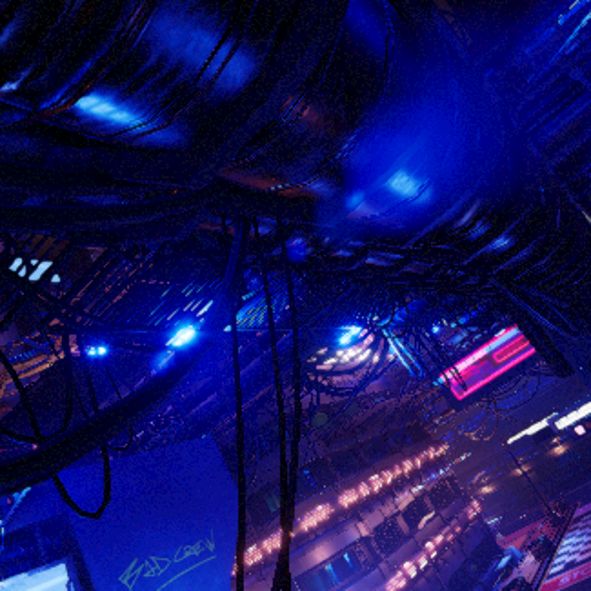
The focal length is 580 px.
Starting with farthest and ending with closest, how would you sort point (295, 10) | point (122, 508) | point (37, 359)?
point (37, 359), point (122, 508), point (295, 10)

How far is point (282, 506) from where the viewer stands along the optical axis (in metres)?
2.96

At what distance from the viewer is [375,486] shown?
116 feet

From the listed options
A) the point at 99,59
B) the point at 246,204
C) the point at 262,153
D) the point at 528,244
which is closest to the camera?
the point at 99,59

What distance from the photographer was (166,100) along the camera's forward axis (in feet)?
8.78

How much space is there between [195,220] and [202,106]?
2.26 meters

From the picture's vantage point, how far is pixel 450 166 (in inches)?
203

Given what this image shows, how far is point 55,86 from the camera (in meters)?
2.30

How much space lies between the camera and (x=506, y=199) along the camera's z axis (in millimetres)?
6927

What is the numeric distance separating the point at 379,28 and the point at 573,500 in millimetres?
58745

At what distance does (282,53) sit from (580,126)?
61.0 feet

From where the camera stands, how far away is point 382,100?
12.5 ft

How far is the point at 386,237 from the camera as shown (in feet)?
18.6

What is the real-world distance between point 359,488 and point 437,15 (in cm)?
3086

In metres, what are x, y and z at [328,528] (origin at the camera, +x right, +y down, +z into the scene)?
(1.70, 12.51, 32.23)

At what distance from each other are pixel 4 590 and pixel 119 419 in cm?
1489

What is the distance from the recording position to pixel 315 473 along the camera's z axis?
111ft

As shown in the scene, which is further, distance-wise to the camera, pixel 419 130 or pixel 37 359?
pixel 37 359

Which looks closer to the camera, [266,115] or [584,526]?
[266,115]

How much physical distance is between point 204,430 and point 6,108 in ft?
78.8

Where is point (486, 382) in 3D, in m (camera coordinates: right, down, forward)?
(16.06, 7.25, 50.38)

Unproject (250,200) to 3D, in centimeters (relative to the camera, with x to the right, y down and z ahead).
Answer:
(-38, -77, 466)

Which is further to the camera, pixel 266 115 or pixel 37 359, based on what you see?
pixel 37 359
